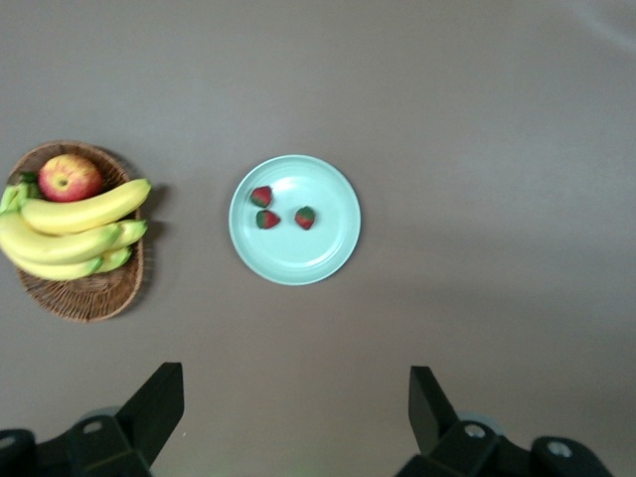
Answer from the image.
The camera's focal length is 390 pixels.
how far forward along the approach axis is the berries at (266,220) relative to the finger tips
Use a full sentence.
The axial distance from the jaws to the berries at (266,220) is 42.7 centimeters.
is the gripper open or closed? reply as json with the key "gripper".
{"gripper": "open"}
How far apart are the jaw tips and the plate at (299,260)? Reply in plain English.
Straight-line range from the fingertips to the plate at (299,260): 44.8 centimeters.
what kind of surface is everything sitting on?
everything is sitting on a plain, smooth grey surface.
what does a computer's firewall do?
it filters network traffic to block connections that aren't allowed.
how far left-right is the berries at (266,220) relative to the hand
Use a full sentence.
The side-to-side move that centers the gripper on the berries at (266,220) is 7.3 centimeters left.
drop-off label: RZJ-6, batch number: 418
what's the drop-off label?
the drop-off label is RZJ-6.
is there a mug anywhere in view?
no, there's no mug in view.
